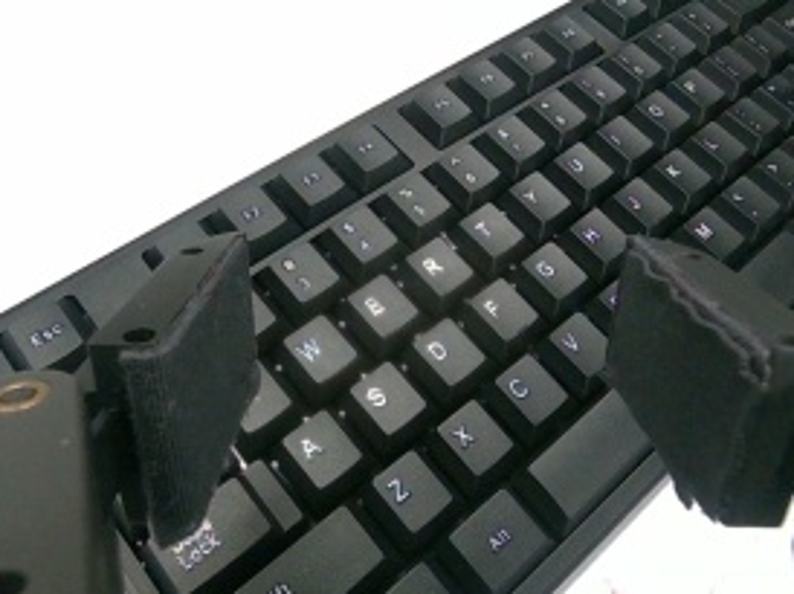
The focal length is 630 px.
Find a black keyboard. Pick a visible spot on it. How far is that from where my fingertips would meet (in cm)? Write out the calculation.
Where the fingertips would meet: pixel (419, 311), depth ≈ 10.8 cm
Black keyboard: pixel (737, 123), depth ≈ 19.7 cm
Forward = object depth − fingertip depth = 19.7 − 10.8 = 8.9 cm
Right of the fingertips ≈ 10.4 cm
Down from the fingertips ≈ -6.3 cm
Total distance = √(forward² + right² + down²) = √(8.9² + 10.4² + (-6.3)²) = 15.1 cm
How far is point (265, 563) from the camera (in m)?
0.13
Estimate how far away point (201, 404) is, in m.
0.09
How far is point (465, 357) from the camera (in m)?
0.15
